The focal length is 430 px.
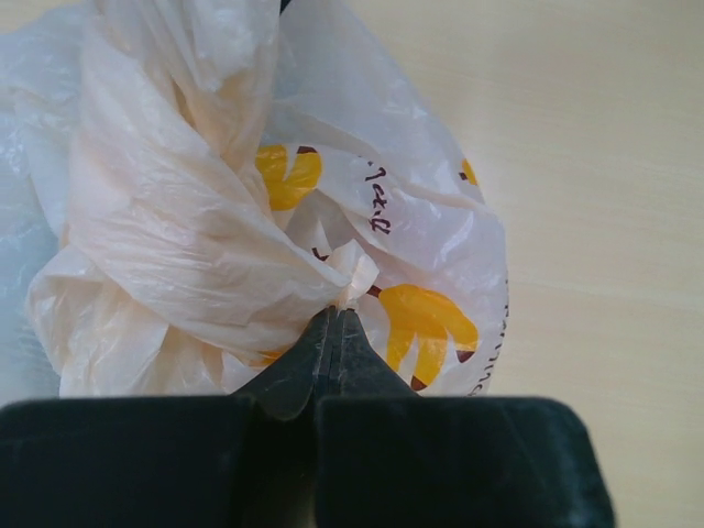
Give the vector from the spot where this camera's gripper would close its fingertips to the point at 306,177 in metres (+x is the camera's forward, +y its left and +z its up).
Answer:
(0.012, 0.012, 0.051)

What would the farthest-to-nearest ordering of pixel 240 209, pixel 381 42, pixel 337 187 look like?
pixel 381 42 → pixel 337 187 → pixel 240 209

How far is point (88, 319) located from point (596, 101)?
35.0 cm

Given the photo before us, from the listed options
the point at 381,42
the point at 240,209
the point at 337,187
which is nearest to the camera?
the point at 240,209

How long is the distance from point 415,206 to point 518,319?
6.17 inches

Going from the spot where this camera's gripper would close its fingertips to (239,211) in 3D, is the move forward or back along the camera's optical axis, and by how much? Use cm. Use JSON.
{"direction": "back", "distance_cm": 2.9}

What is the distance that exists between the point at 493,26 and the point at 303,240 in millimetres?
248

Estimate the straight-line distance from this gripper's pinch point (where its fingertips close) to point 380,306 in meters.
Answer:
0.05

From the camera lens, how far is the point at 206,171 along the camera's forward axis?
11.6 cm

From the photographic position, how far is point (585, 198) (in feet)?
1.02

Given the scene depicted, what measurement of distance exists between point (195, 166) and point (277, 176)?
48 millimetres

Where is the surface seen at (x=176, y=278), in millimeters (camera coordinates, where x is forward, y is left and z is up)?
(119, 50, -2)

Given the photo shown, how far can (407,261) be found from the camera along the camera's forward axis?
189mm

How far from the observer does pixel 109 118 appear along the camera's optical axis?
0.12 meters

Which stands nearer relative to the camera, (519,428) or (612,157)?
(519,428)

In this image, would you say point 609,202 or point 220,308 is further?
point 609,202

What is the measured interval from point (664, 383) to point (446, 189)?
25.0 cm

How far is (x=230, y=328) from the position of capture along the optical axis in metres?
0.13

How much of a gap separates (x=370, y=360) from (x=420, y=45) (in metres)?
0.27

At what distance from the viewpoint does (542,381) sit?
299 mm

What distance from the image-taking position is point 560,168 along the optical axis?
30.9 centimetres

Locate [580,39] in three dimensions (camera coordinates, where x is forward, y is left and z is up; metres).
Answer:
(0.316, -0.167, 0.172)

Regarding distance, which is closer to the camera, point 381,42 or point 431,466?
point 431,466

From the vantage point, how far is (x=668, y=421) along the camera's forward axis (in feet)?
1.03

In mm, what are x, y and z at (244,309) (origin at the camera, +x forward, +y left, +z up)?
(127, 33, -12)

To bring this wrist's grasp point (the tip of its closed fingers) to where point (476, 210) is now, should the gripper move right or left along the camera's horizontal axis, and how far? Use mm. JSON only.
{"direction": "right", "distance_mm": 63}

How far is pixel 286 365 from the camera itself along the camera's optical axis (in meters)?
0.10
